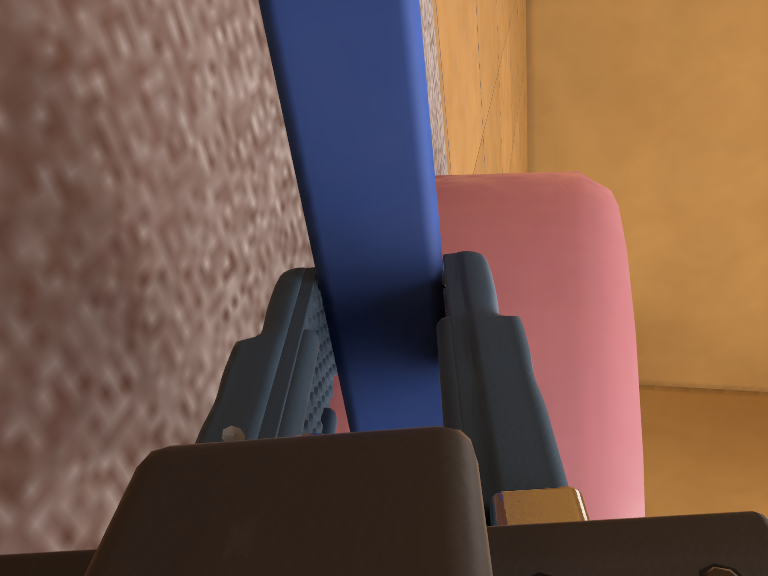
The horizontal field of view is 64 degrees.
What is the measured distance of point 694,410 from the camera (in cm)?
389.8

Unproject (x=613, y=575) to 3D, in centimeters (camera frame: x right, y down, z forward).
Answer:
(2.4, 3.0, 6.4)

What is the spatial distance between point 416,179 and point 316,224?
24 mm

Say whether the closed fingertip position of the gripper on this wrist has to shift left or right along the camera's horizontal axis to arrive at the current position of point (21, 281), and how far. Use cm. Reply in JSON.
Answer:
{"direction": "left", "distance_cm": 9.6}

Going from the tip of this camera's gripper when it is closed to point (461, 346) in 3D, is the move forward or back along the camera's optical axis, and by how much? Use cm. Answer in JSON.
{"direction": "back", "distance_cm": 4.1}

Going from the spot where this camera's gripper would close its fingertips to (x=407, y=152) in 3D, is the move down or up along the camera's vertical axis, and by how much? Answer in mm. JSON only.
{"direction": "up", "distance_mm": 32}

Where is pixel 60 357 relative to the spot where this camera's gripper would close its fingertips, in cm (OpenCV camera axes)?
(-9.3, 1.5, 1.7)

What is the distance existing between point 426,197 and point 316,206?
24 mm

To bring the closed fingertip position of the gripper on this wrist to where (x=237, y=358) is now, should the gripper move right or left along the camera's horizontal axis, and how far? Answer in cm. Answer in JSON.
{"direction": "left", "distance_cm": 3.0}

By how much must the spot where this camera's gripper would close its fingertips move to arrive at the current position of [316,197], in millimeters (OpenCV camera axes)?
(-15, -24, -26)

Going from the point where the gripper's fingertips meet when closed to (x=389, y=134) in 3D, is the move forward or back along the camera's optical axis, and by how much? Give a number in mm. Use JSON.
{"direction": "back", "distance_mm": 33}

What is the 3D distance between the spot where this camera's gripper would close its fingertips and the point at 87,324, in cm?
9.4

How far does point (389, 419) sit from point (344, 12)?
0.330 ft

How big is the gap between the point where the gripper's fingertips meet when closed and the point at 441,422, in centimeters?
3.5

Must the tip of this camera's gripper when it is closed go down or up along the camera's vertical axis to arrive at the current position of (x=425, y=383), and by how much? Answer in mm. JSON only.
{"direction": "down", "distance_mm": 20}

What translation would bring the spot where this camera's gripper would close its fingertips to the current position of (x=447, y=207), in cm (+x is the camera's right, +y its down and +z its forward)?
(4.6, -6.4, 29.7)

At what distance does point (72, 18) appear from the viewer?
0.177 metres

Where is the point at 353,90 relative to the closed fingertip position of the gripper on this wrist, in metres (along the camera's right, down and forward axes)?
(-0.007, -0.043, -0.038)

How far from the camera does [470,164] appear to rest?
3.731 feet

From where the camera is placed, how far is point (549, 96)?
311.8cm
